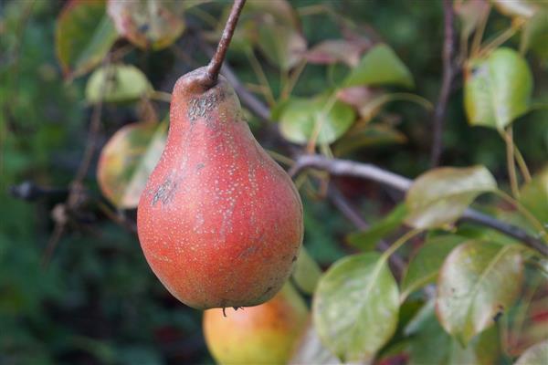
the green leaf at (356,307) - width	4.2 cm
width (the pear at (217,204))	6.2 cm
the pear at (217,204) estimated length	9.3 cm
further back: the green leaf at (356,307) or the pear at (217,204)	the green leaf
the fruit tree branch at (376,173) depth value	54.3 cm
